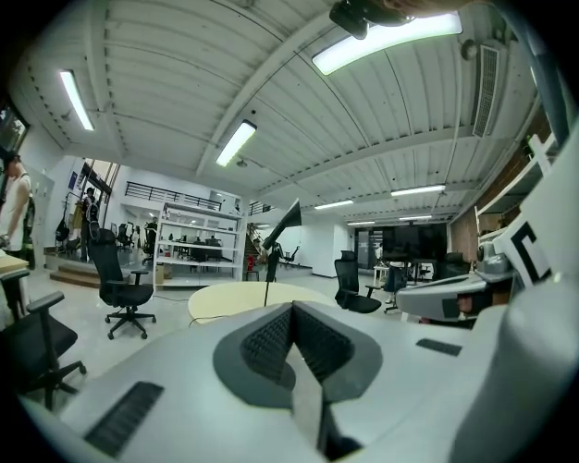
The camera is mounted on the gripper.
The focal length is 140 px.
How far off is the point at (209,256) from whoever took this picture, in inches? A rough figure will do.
It's 149 in away.
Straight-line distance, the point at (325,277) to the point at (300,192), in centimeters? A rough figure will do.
approx 377 cm
